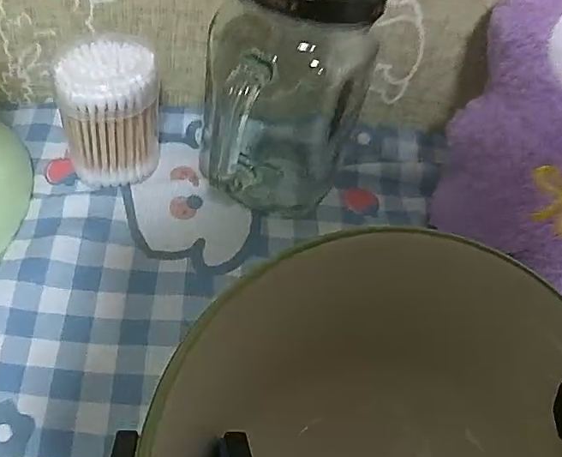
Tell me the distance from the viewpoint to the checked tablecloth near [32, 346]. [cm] about 22.2 cm
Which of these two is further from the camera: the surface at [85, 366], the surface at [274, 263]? the surface at [85, 366]
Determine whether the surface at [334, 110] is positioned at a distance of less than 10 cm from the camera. no
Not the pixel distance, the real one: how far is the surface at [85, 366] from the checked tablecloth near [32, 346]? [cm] about 2.9 cm
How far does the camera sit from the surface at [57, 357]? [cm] about 22.1 cm
